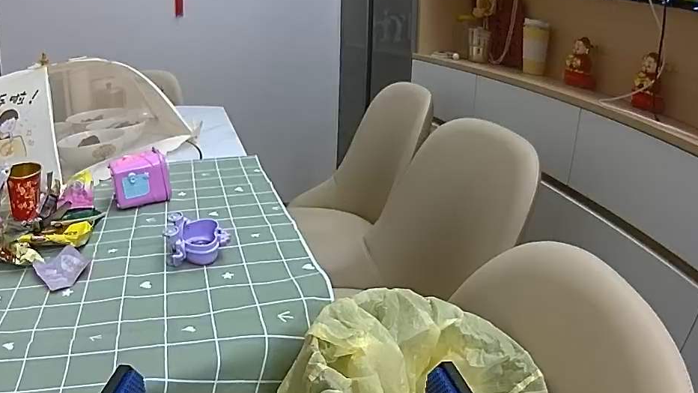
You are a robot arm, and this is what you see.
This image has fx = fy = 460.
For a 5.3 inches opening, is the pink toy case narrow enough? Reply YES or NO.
YES
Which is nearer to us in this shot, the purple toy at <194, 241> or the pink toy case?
the purple toy
